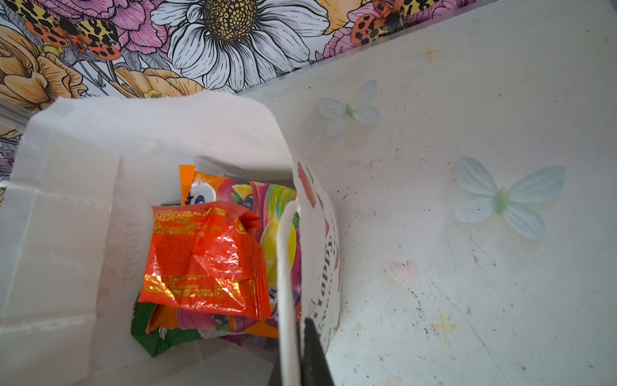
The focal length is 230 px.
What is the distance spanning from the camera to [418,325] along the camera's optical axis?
26.9 centimetres

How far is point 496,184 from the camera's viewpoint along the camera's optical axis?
290 mm

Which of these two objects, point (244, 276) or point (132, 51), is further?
point (132, 51)

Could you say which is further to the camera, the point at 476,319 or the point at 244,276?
the point at 476,319

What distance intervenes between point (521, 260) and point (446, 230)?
2.91 inches

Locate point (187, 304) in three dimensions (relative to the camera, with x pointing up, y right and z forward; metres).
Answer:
(-0.072, -0.083, 0.152)

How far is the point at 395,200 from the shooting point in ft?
1.06

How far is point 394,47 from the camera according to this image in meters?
0.41

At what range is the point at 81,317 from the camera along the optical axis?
16.1 centimetres

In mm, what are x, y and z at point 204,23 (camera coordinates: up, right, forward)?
(276, -182, 402)

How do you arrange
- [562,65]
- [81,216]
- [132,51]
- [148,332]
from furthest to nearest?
[132,51] → [562,65] → [148,332] → [81,216]

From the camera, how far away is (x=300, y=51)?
0.46 metres

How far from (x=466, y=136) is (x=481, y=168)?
0.154 ft

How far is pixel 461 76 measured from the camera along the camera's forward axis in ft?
1.15

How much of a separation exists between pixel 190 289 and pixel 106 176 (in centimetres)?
11.7

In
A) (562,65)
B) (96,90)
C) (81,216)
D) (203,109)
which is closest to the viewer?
(203,109)

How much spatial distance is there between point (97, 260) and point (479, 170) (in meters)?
0.41

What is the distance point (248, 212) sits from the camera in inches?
6.71

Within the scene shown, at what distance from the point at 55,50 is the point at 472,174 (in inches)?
29.24

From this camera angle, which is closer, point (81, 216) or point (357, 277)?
point (81, 216)

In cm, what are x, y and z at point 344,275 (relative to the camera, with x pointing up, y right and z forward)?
(-10.7, 4.8, 31.5)

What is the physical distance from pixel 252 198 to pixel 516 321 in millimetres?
295

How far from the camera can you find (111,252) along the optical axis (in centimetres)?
18.5
